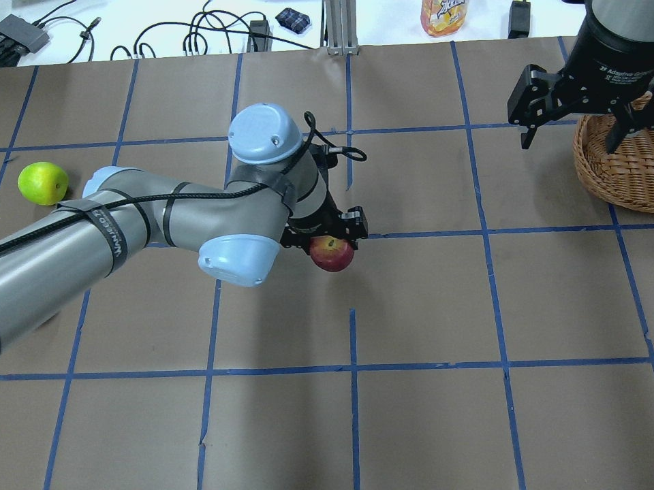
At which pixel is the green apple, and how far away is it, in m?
(44, 183), 0.895 m
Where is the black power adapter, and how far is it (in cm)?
(260, 36), 118.4 cm
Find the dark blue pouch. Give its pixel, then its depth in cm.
(297, 22), 120.4 cm
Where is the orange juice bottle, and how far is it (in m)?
(439, 18), 1.135 m
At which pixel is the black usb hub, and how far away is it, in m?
(3, 44), 1.228 m
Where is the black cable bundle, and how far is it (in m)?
(253, 24), 1.213 m
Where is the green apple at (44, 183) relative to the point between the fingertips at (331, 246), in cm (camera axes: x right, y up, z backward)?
-54.1, 11.8, -9.6
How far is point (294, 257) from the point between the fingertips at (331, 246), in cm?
10.1
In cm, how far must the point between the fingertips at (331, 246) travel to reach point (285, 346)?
18.8
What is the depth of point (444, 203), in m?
0.903
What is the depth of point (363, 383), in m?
0.773
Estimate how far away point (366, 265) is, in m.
0.860
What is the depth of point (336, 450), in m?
0.732
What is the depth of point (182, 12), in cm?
127.5
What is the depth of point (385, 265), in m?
0.858
